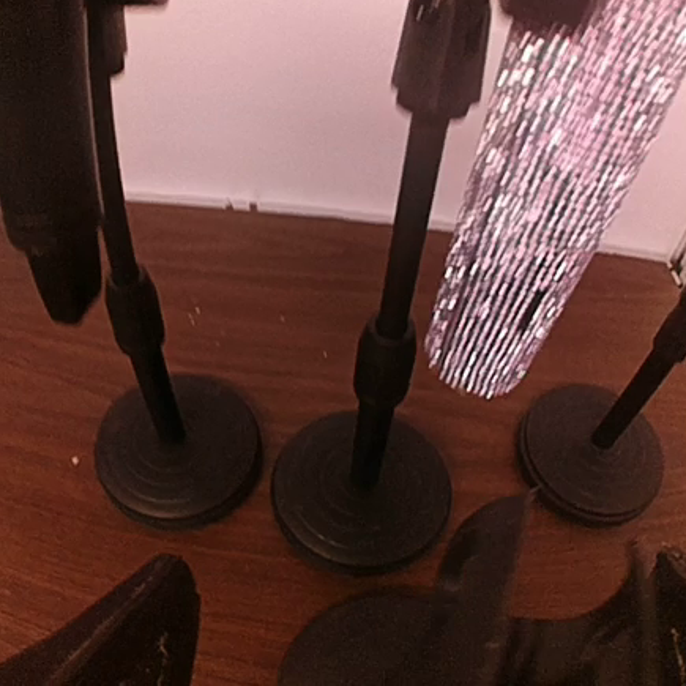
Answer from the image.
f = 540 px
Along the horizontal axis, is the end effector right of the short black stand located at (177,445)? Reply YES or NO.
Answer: YES
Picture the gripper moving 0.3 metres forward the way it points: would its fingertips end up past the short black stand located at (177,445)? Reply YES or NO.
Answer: YES
